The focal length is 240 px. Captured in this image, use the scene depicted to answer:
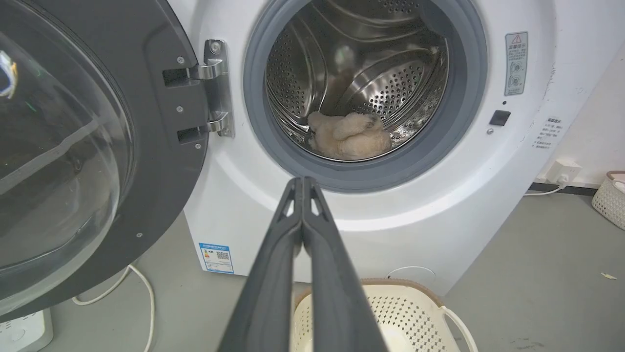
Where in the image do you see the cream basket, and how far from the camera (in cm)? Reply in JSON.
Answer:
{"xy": [420, 313], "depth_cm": 47.8}

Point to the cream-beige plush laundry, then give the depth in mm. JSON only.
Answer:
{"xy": [349, 137], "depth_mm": 563}

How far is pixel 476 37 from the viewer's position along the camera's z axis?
0.285 meters

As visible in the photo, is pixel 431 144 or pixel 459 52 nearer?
pixel 459 52

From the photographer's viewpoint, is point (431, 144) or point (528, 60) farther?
point (431, 144)

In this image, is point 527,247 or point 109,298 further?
point 527,247

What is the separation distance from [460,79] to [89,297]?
88.3 centimetres

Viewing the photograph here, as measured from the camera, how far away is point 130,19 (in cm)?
22.6

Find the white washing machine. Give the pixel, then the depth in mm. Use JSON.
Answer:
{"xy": [454, 195], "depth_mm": 413}

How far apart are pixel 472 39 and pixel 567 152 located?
106.4 centimetres

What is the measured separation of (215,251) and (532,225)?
107.9cm

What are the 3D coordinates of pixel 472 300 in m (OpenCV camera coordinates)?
(0.434, 0.342, 0.606)

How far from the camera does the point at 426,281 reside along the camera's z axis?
546mm

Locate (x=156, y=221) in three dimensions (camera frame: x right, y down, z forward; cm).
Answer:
(-22.2, 7.6, 34.8)

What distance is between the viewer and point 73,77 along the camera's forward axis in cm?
21.6

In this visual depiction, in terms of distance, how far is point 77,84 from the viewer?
22.0 cm

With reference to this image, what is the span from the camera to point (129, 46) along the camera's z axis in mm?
235

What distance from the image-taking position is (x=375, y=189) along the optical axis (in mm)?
436

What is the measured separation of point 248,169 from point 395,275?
40.3 cm

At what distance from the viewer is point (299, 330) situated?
44.4 cm
